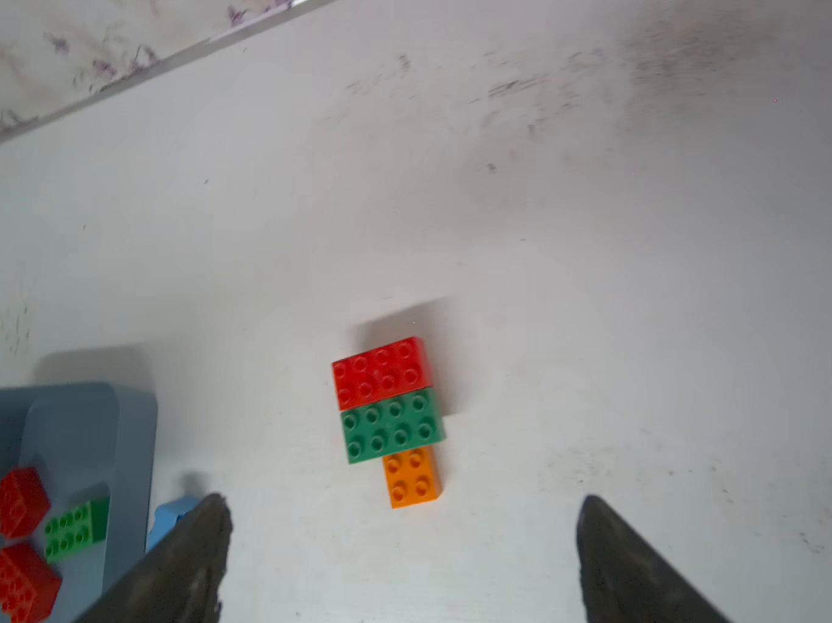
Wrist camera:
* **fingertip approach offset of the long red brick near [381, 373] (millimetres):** 156
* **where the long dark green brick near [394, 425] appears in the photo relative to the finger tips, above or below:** above
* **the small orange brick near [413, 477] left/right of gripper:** right
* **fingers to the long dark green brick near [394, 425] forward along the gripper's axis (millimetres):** 134
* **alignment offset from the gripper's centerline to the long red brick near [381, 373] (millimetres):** 9 to the left; 83 down
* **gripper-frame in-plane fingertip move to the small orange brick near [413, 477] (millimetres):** 12 to the right; 138 down
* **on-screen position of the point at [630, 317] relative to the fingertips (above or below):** above
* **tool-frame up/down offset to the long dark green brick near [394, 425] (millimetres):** 104 down
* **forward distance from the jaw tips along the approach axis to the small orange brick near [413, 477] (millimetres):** 126
